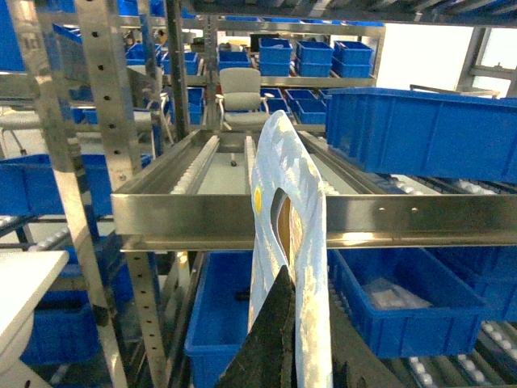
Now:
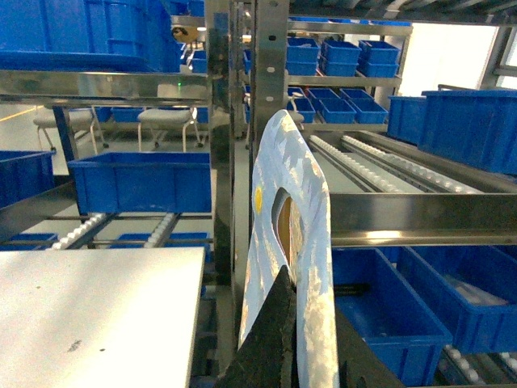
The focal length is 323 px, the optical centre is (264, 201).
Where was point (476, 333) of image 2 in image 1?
[380, 338]
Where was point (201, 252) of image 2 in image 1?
[62, 255]
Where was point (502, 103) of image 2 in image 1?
[373, 99]
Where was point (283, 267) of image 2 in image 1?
on the gripper
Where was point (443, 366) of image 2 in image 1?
hidden
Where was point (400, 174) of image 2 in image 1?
hidden
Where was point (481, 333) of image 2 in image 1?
[386, 338]
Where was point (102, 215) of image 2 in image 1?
[12, 218]
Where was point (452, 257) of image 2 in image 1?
[388, 259]
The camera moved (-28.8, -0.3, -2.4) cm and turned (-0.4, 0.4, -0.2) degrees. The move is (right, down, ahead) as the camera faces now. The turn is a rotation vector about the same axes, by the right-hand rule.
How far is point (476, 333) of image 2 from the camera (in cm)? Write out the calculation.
Same point in image 1: (380, 338)
Lens distortion: small
With the camera's turn undone = (380, 338) rotated by (0.4, -0.4, 0.2) degrees = (377, 335)
Disparity in x = 377 − 476 = -99 px
Pixels from centre = 377 − 264 = 113 px
Depth = (focal length × move right − pixels from centre × move ahead) / disparity = (323 × (-28.8) − 113 × (-2.4)) / (-99) = (-9302.4 − (-271.2)) / (-99) = -9031.2 / (-99) = 91.2 cm
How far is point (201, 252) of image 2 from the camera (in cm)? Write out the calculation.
Same point in image 1: (62, 255)
Lens distortion: small
With the camera's turn undone = (62, 255) rotated by (0.4, -0.4, 0.2) degrees = (59, 252)
Disparity in x = 59 − 201 = -142 px
Pixels from centre = 59 − 264 = -205 px
Depth = (focal length × move right − pixels from centre × move ahead) / disparity = (323 × (-28.8) − (-205) × (-2.4)) / (-142) = (-9302.4 − 492) / (-142) = -9794.4 / (-142) = 69.0 cm
